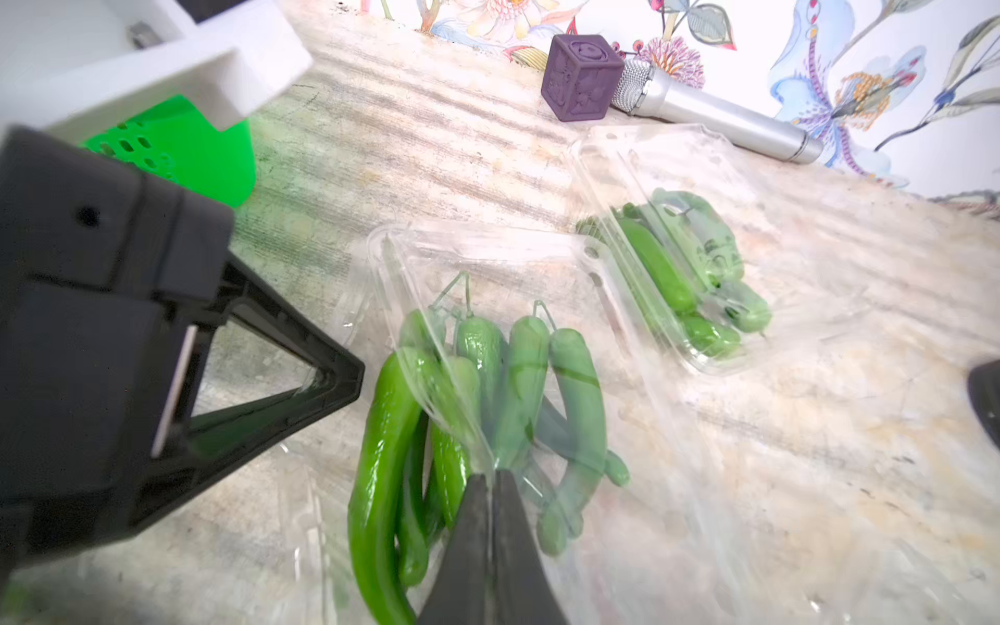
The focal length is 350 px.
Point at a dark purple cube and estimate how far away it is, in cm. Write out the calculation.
Pixel: (585, 68)
Endpoints: (545, 69), (616, 86)
Size in the image = √((616 - 545)² + (86 - 69)²) = 73 px
True size ≈ 7.8 cm
Distance from the camera = focal length × true size / size in the image = 350 × 7.8 / 73 = 37.4 cm
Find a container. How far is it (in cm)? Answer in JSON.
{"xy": [724, 252], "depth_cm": 24.6}
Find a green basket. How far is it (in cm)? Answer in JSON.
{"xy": [168, 139], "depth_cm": 19.5}
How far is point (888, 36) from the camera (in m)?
0.317
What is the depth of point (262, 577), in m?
0.150
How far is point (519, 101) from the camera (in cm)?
39.5
